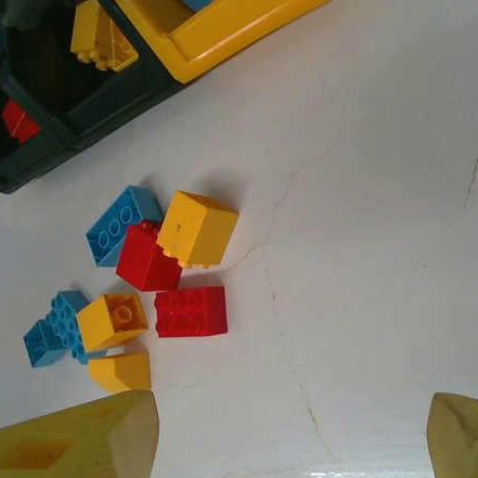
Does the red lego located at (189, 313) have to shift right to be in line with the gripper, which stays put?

yes

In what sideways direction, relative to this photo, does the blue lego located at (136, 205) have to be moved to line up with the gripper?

right

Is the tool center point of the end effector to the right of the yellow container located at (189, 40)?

yes

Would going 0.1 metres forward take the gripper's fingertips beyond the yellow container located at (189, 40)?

no

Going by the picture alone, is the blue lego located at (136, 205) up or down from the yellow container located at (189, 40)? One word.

down

